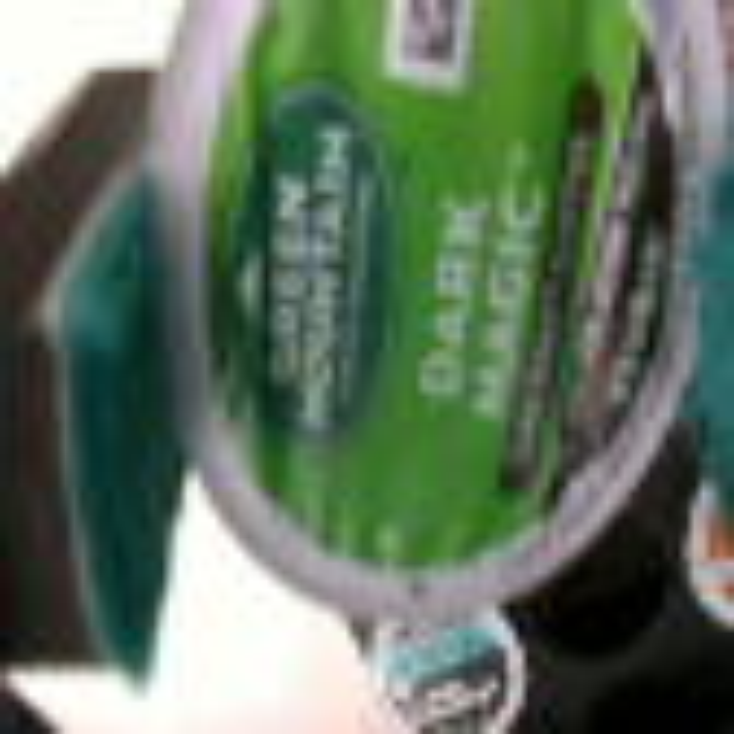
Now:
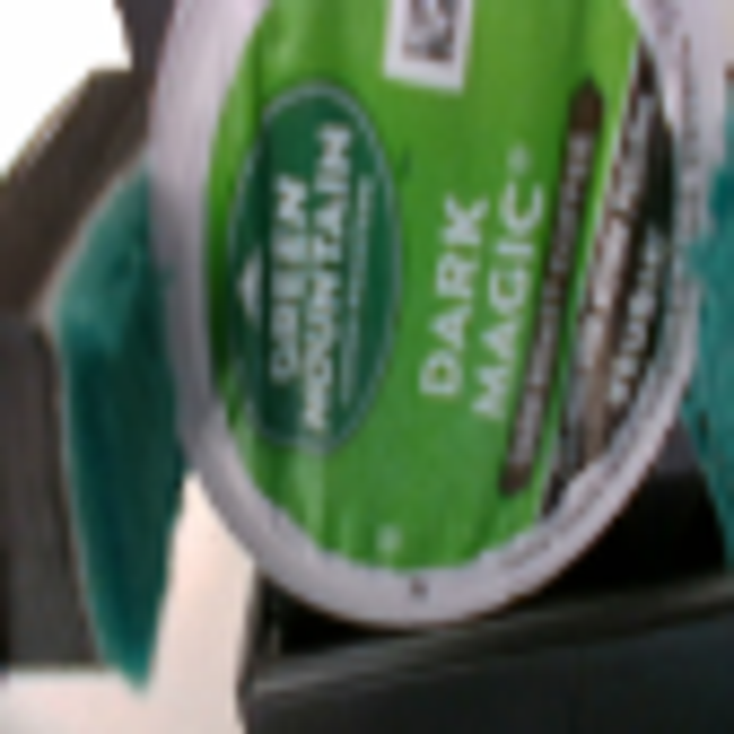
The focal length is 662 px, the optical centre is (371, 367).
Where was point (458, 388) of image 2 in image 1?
moved
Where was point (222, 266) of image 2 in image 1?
moved
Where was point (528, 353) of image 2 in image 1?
moved
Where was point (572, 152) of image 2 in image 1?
moved
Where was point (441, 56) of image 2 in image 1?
moved
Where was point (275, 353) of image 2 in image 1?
moved
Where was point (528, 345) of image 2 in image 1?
moved
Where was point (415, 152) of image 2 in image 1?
moved
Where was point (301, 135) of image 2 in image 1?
moved
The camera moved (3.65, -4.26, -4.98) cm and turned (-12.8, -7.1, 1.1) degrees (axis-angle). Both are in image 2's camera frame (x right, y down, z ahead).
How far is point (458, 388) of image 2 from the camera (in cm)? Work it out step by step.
In image 1: it moved, so can't triangulate
Depth by eye ~ 9.9 cm
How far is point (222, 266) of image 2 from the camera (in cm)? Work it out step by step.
In image 1: it moved, so can't triangulate
Depth by eye ~ 8.6 cm
